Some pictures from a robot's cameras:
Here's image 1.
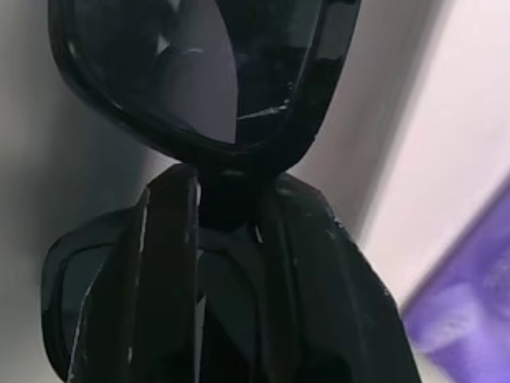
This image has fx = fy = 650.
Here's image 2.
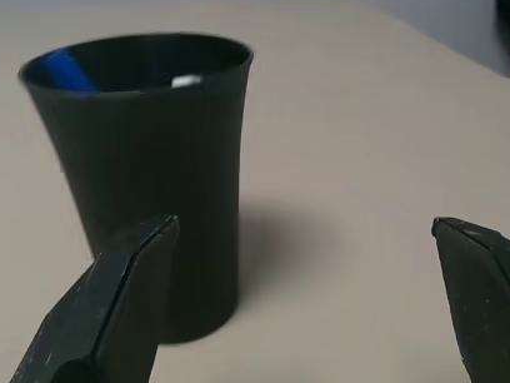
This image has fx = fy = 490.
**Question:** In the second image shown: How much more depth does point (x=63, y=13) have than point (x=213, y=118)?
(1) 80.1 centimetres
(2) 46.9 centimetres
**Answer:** 1

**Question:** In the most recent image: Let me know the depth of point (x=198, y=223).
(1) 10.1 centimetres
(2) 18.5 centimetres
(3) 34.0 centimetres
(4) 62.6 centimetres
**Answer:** 2

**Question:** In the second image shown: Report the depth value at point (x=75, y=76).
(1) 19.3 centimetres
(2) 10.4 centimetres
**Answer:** 1

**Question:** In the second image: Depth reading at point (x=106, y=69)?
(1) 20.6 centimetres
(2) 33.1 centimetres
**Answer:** 1

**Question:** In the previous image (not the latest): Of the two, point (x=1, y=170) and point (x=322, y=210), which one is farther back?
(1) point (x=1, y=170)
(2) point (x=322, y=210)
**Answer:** 1

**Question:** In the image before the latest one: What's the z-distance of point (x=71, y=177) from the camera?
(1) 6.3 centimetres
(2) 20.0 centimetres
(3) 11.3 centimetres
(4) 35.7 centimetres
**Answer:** 2

